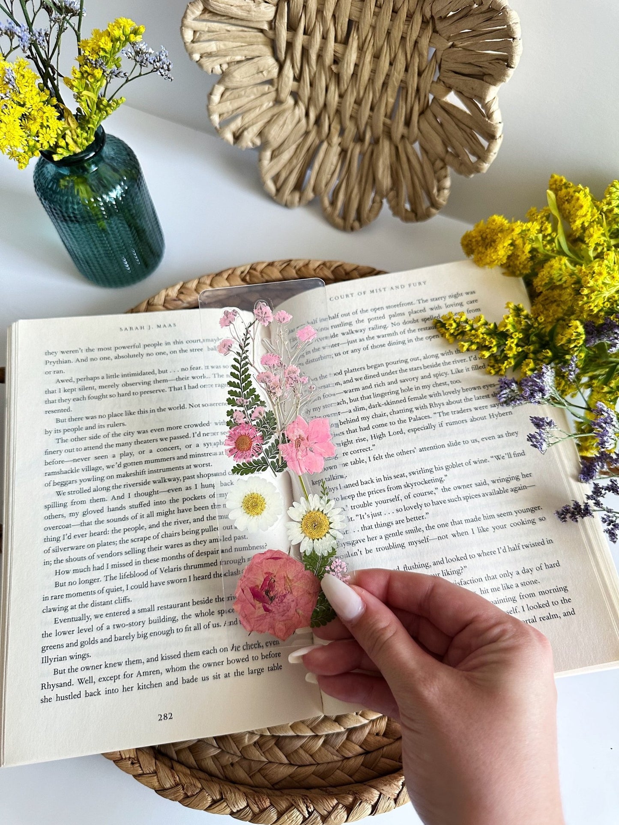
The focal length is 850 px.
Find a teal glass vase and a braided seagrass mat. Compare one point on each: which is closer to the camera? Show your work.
Teal glass vase: at (102, 210), depth ≈ 45.9 cm
Braided seagrass mat: at (290, 751), depth ≈ 41.0 cm
Compare the depths: 41.0 < 45.9
Closer to the camera: braided seagrass mat
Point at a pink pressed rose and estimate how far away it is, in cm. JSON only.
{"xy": [276, 595], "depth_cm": 40.0}
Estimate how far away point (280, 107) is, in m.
0.49
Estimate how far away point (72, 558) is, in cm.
42.1
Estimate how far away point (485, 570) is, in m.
0.42
